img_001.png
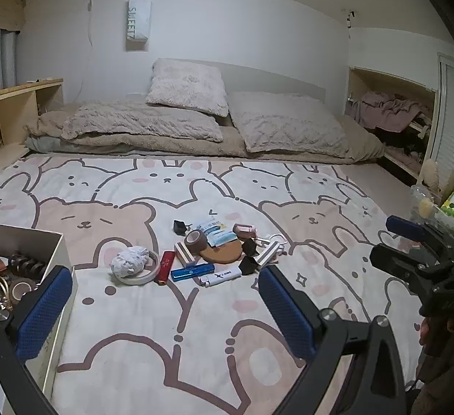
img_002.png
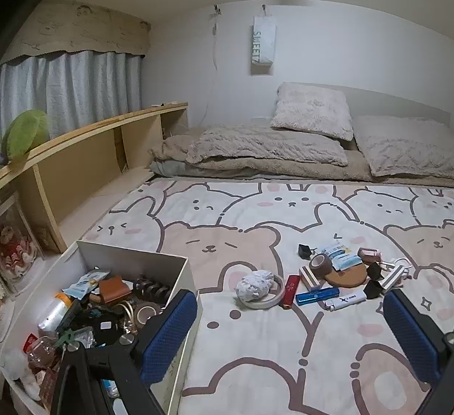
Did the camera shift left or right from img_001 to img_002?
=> left
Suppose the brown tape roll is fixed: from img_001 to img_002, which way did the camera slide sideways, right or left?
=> left
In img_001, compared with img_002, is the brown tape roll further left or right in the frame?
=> left
